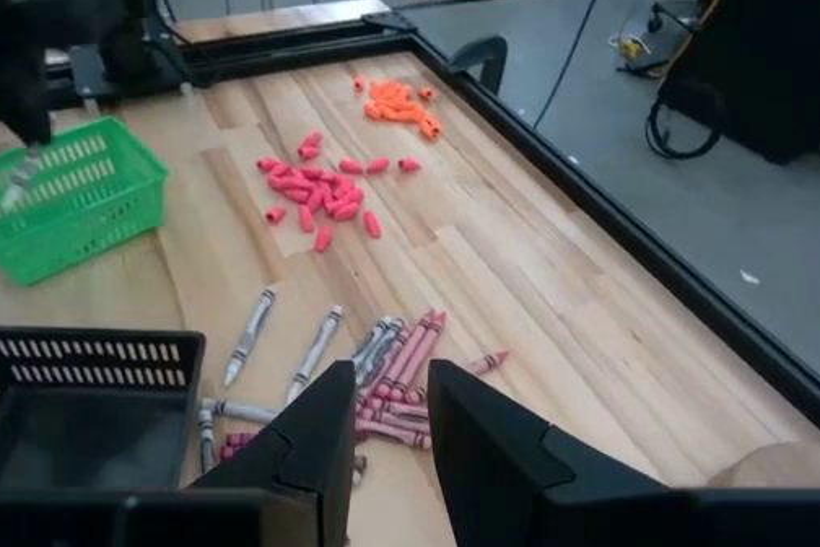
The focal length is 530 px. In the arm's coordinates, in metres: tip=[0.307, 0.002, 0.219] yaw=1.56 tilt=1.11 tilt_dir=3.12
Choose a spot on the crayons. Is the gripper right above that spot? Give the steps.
Crayons: pixel (391, 383)
Where the gripper would land: below the image
Error right in the image ≈ 0.025 m
Error up in the image ≈ 0.145 m
Image right, in the arm's axes = (cos(yaw), sin(yaw)) = (cos(1.56), sin(1.56)) = (0.011, 1.000)
Image up, in the arm's axes = (-sin(yaw), cos(yaw)) = (-1.000, 0.011)
Move = error right × image right + error up × image up = 0.025 × (0.011, 1.000) + 0.145 × (-1.000, 0.011) = (-0.145, 0.027) m
Goal = tip + move = (0.307, 0.002) + (-0.145, 0.027) = (0.162, 0.029) m
Length of the move = √((-0.145)² + 0.027²) = 0.147 m
Lined up (within 0.02 m)? 0.147 ≥ 0.02, so no
